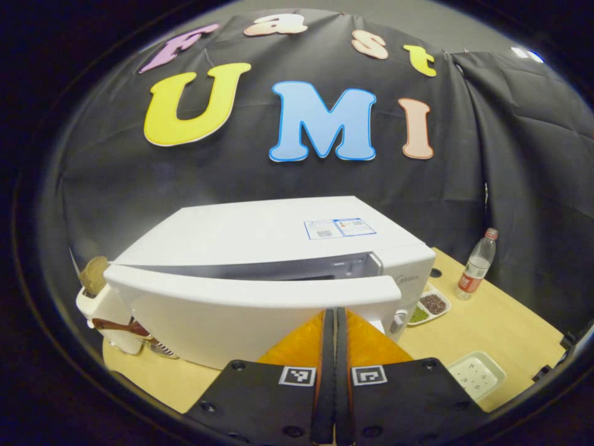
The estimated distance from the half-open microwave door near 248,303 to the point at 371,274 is 13.4 cm.
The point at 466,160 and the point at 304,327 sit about 95.3 cm from each other.
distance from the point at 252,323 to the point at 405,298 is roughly 19.2 cm
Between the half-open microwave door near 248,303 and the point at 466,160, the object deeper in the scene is the point at 466,160.
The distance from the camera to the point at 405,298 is 21.0 cm.
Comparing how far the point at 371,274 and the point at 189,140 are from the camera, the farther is the point at 189,140.
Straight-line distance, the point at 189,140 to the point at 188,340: 55.1 cm.
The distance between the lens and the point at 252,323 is 14.2 cm.
